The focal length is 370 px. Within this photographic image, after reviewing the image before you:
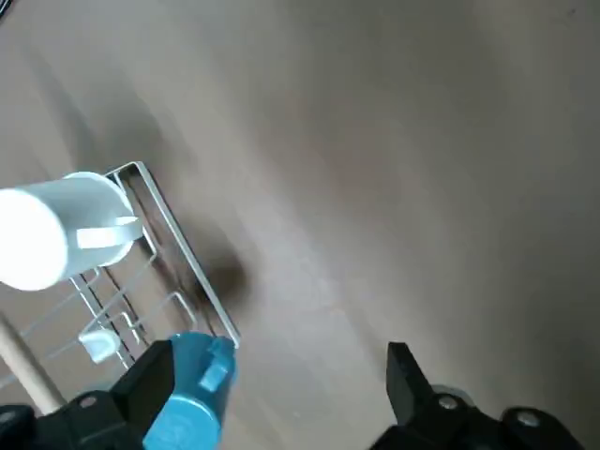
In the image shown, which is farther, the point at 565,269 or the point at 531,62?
the point at 565,269

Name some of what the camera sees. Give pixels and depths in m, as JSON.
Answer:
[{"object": "blue cup", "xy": [191, 393], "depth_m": 0.248}, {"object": "white cup", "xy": [61, 229], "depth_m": 0.220}]

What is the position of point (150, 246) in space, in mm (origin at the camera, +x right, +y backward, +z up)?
(-161, -386, -17)

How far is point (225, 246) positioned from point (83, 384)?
248 millimetres

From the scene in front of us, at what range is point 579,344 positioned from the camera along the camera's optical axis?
0.406 metres

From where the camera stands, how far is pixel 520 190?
37.0cm

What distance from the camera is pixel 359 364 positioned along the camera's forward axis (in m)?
0.418

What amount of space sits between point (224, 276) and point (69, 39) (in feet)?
0.911

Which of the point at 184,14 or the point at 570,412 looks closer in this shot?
the point at 184,14

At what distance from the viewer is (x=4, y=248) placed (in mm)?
224

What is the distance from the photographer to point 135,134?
1.206 feet

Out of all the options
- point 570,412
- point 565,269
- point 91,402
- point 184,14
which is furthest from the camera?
point 570,412

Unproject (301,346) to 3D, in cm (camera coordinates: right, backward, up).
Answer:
(0.0, -41.5, -13.3)

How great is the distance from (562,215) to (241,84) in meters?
0.353

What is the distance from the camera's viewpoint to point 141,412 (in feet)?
0.371

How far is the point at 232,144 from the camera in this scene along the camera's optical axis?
367 mm

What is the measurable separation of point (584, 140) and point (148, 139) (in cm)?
43.6

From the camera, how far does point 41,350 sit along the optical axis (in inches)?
16.64
